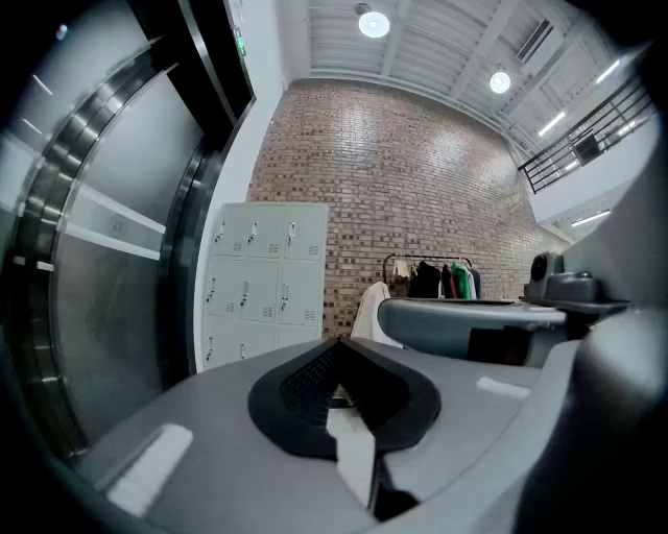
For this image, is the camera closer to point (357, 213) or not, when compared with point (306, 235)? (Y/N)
N
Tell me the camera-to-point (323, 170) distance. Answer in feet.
5.5
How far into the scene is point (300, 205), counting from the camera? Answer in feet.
3.8
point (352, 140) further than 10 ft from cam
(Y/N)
N
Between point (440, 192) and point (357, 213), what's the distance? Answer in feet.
4.1
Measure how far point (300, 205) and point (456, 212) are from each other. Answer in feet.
6.4
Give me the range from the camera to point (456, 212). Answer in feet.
5.6
